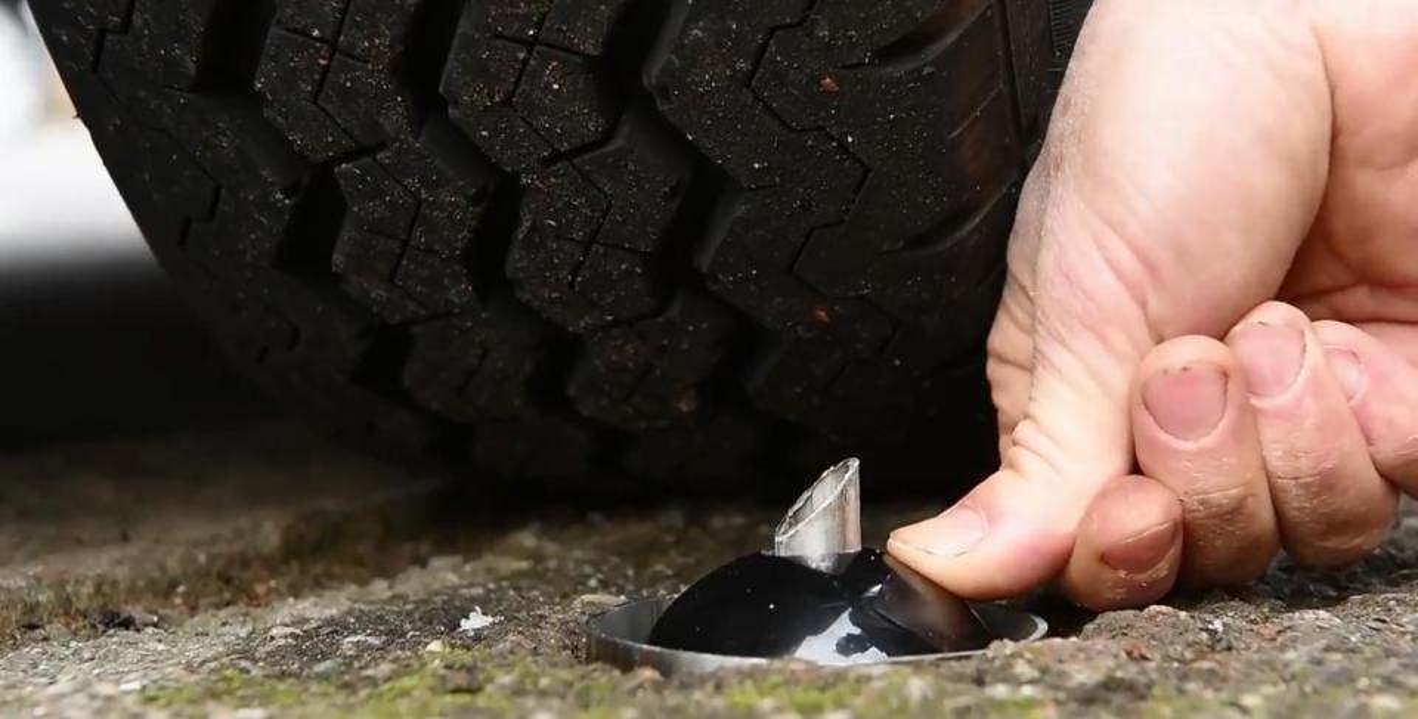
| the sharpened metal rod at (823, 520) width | 1.1 cm |
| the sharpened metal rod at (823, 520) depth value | 32.4 cm |
